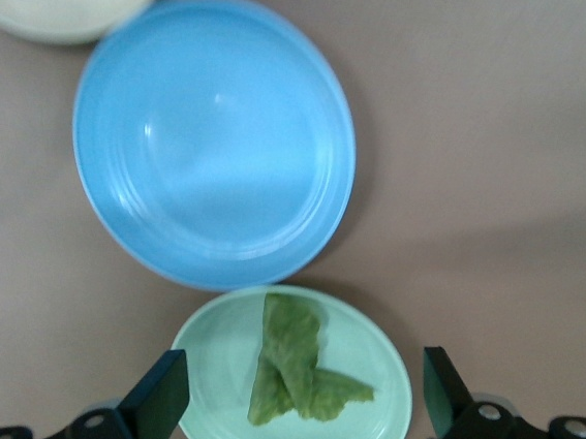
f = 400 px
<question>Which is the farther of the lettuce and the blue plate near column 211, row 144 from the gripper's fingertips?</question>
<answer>The blue plate</answer>
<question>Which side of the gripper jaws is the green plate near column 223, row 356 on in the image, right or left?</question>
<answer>Left</answer>
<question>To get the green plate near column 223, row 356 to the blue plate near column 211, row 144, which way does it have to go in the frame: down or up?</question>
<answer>Up</answer>
